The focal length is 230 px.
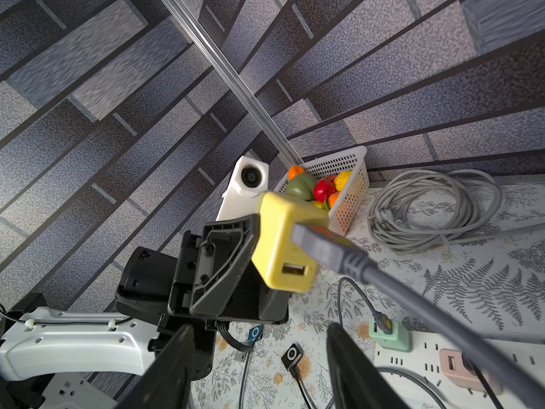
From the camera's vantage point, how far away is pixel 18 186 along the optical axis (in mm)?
516

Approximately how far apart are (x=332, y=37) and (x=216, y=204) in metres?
0.53

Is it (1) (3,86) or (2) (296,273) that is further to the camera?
(1) (3,86)

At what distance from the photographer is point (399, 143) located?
57.0cm

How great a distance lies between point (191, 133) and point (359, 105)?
490mm

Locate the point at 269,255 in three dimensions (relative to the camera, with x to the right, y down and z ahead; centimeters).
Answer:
(-0.2, 2.3, 10.9)

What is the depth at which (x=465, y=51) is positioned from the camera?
14.84 inches

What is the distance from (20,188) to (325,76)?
2.574ft

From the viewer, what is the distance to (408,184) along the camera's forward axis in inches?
21.62

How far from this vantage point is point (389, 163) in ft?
2.07

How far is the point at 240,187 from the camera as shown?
21.7 cm

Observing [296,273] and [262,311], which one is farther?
[262,311]

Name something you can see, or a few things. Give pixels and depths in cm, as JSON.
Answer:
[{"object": "grey USB plug", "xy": [324, 244], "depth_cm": 8.6}]

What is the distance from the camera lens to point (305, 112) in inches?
27.23

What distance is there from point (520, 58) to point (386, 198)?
31.0 centimetres

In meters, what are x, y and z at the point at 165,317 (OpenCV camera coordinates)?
(-0.116, 0.112, 0.236)

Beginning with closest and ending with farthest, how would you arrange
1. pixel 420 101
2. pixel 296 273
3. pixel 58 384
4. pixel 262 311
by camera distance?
pixel 296 273, pixel 262 311, pixel 58 384, pixel 420 101

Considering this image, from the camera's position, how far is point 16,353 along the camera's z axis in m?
0.23
